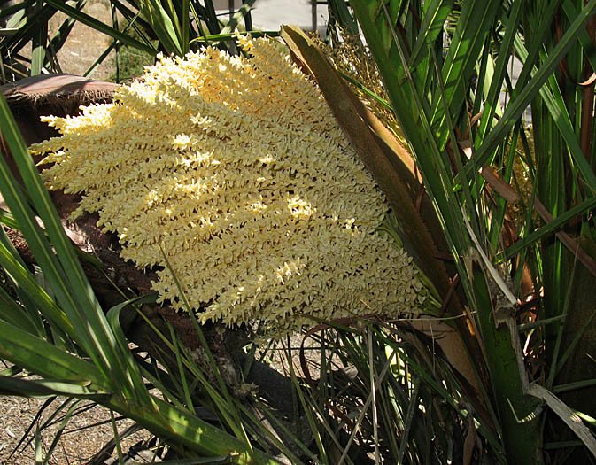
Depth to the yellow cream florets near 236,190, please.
83.3 cm.
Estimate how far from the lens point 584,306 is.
82.6 cm.
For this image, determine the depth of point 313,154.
84.9 cm.
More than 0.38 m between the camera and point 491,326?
Yes.
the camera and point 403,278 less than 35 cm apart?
No.
